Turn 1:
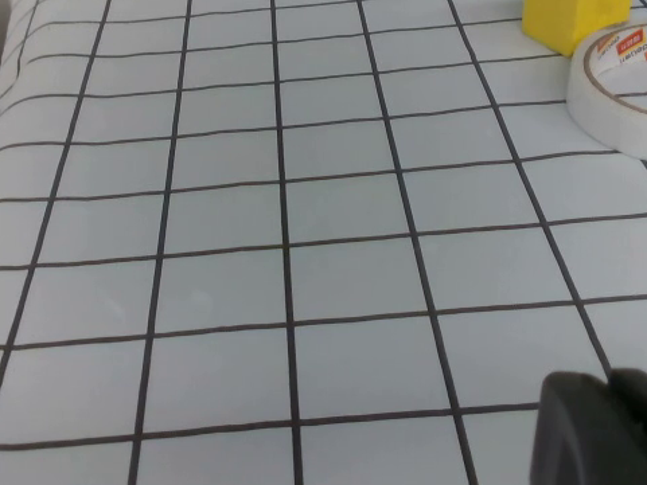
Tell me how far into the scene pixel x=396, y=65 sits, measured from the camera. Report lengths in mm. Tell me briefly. Roughly 426mm from the viewpoint.
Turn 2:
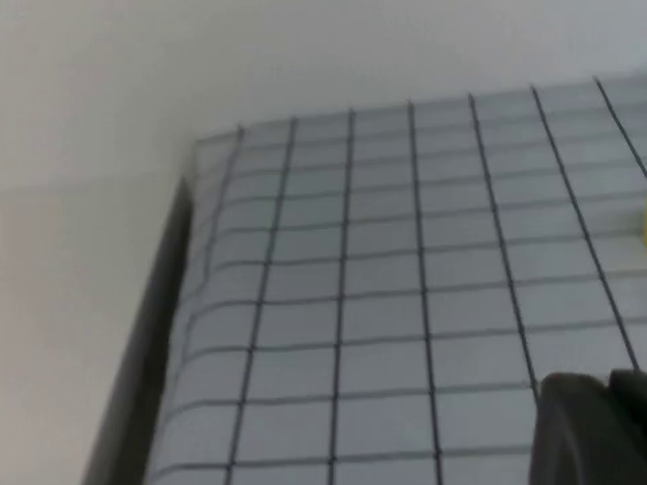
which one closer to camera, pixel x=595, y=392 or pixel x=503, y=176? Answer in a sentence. Pixel x=595, y=392 is nearer.
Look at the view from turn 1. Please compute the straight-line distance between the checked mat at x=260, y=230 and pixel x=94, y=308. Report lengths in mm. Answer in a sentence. That's roughly 73mm.
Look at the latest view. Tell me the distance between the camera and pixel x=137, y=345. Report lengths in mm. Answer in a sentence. I'd say 592mm.
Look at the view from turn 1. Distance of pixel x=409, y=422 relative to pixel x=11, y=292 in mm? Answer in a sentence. It comes to 160mm.
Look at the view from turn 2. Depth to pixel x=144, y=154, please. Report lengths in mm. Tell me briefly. Looks like 778mm.
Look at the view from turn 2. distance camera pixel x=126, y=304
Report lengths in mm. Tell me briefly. Approximately 616mm.
